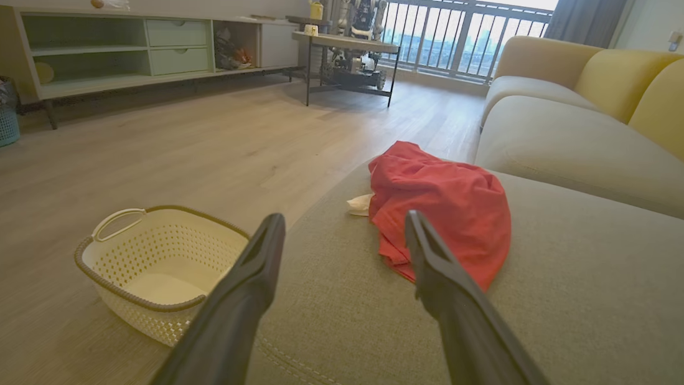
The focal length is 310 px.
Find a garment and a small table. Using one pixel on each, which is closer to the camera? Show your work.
Garment: at (442, 207), depth ≈ 29.4 cm
Small table: at (348, 42), depth ≈ 202.6 cm
Comparison: 29.4 < 202.6
Answer: garment
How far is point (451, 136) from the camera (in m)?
2.010
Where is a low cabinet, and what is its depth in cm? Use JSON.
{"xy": [131, 45], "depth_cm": 158.2}
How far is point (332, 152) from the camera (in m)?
1.526
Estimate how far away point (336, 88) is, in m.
2.631
